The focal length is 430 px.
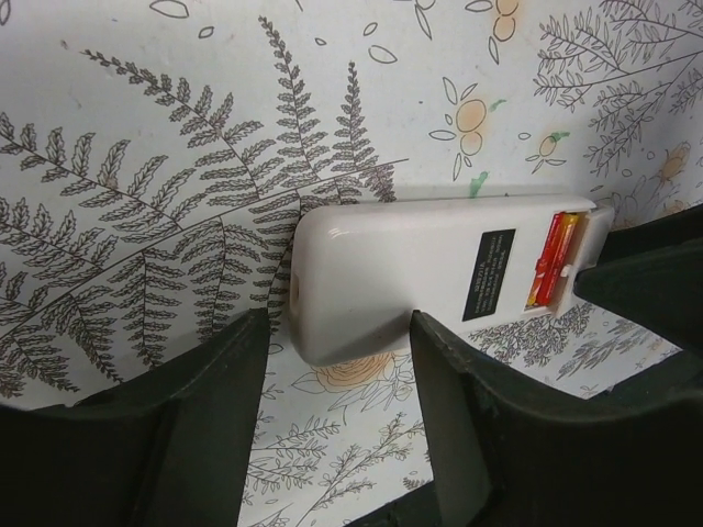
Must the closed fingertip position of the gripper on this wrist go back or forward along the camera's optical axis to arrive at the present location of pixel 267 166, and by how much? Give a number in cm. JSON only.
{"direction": "back", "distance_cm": 2.0}

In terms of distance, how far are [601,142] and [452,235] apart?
0.094m

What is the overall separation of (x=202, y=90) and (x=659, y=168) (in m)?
0.214

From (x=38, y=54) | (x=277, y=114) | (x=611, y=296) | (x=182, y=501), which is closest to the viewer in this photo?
(x=182, y=501)

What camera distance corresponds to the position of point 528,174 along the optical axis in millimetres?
174

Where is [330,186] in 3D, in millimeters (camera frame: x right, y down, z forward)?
(-4, -26, 140)

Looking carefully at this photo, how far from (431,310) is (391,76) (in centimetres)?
8.0

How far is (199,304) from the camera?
5.48 inches

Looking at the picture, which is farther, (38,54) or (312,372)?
(312,372)

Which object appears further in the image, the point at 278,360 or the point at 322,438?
the point at 322,438

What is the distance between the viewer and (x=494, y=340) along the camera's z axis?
0.211 meters

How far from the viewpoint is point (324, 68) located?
0.124 m

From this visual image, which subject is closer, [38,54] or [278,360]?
[38,54]

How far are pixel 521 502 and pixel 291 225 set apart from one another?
0.333ft

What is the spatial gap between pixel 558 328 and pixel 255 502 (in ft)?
0.574

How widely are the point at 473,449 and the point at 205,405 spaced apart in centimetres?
5.0

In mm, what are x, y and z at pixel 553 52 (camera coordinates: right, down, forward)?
(76, -78, 154)

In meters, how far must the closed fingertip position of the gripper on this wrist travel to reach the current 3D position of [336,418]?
0.062

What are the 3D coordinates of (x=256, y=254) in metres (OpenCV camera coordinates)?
(-0.028, -0.004, 0.140)

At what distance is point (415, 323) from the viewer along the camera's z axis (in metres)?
0.135

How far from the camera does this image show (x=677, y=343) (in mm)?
167

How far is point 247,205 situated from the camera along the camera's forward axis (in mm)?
132

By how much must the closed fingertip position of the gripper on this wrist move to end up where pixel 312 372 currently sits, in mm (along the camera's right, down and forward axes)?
(-11, 24, 22)

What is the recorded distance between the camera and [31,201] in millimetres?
108

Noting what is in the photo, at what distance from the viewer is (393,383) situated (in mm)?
194

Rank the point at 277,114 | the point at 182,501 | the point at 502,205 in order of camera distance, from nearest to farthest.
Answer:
the point at 182,501
the point at 277,114
the point at 502,205

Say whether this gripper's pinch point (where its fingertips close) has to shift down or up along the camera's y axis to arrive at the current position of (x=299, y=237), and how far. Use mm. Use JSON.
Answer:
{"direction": "up", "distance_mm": 27}
